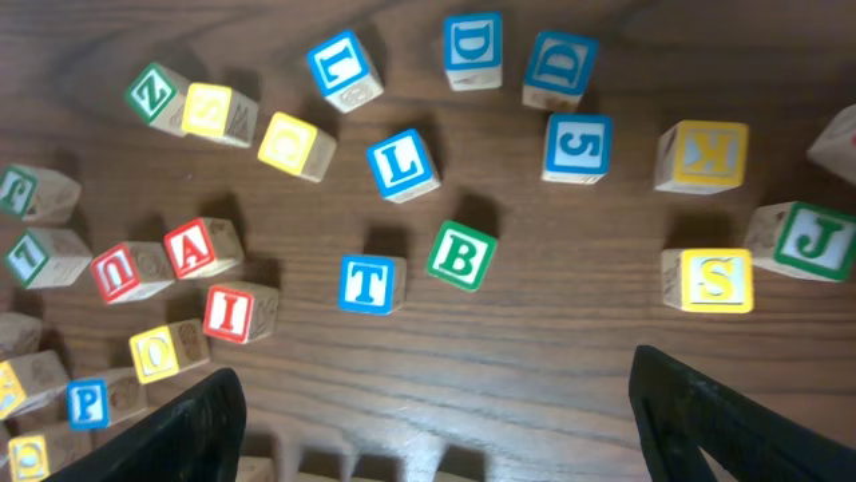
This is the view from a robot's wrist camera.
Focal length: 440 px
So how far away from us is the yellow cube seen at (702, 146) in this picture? 8.1 in
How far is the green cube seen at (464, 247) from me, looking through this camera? 9.0 in
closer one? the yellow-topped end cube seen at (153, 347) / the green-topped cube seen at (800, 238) the green-topped cube
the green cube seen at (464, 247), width 1.2 in
